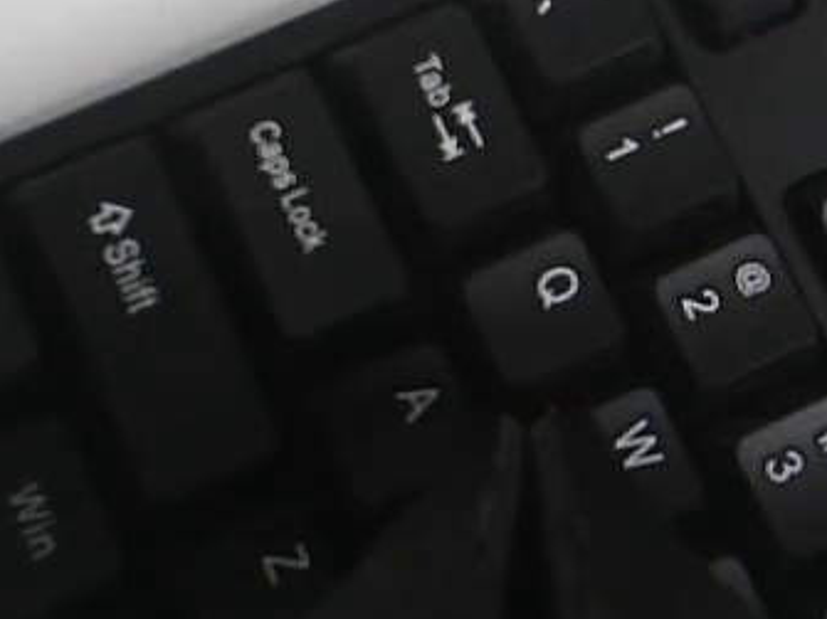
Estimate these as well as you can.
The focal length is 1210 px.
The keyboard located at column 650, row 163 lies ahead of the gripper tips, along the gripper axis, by 27 millimeters.
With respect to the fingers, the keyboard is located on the right.
